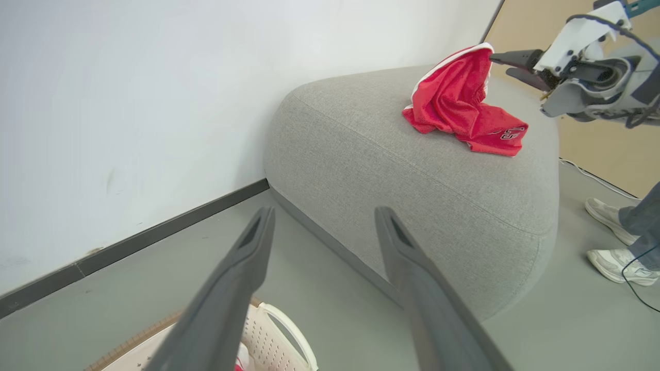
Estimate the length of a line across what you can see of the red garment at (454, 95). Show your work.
Physical size ≈ 15.6 cm
Edges: (439, 63), (480, 151)
Apparent size = √((480 − 439)² + (151 − 63)²) = 97 px
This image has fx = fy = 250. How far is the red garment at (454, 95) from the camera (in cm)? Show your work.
Distance = focal length × physical size / apparent size = 250 × 15.6 / 97 = 40.2 cm
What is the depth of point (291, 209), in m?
0.65
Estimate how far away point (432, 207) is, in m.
0.37
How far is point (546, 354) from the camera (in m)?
0.56
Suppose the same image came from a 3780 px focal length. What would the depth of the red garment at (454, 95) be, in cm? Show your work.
Distance = focal length × physical size / apparent size = 3780 × 15.6 / 97 = 607.9 cm
